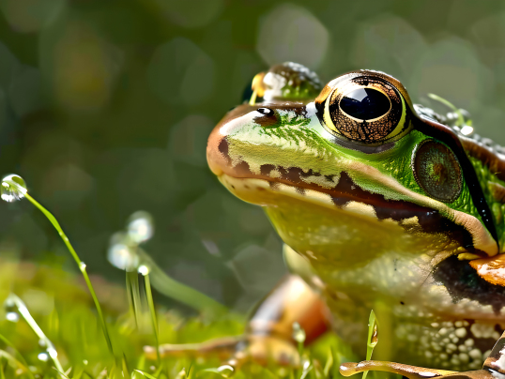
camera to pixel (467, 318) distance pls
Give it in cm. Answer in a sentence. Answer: From the viewpoint of this photo, pixel (467, 318) is 6.5 centimetres away.
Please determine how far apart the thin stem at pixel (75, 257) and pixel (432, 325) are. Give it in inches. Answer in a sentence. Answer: The estimated distance from pixel (432, 325) to the thin stem at pixel (75, 257) is 1.6 inches.
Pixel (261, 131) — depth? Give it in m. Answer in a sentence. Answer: Pixel (261, 131) is at a depth of 0.061 metres.
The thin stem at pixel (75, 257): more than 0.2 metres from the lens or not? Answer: Nope.
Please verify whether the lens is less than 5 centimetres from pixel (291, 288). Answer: Nope.
